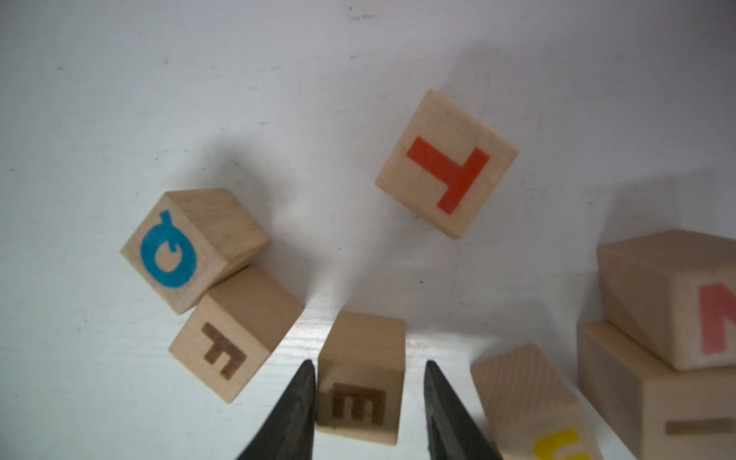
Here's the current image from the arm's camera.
Input: Which way in the image should the wooden block @ (446, 166) be dragged so it ends up nearer the light-wood letter block @ (246, 313), right or left?
Output: left
Input: Were this image turned on its side counterclockwise, would the light-wood letter block @ (246, 313) be shown below or above the wooden block @ (446, 166)?
Output: below
